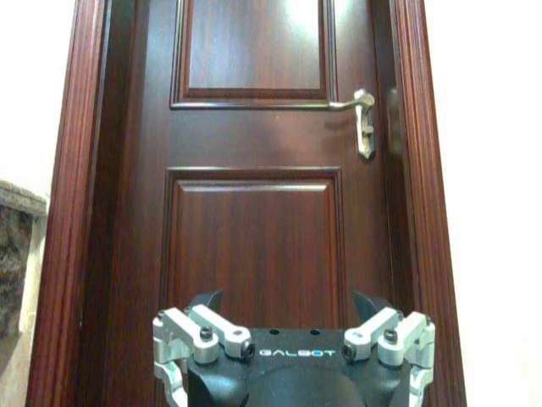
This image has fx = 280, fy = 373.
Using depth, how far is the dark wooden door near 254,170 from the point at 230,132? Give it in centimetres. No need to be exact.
About 10 cm, straight-line.
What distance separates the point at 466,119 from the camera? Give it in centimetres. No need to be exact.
66 cm or so.
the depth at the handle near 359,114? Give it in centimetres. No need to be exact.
Around 74 cm.
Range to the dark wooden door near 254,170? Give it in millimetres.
That's 723 mm.
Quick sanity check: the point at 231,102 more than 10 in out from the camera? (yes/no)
yes
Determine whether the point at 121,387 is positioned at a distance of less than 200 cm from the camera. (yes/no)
yes
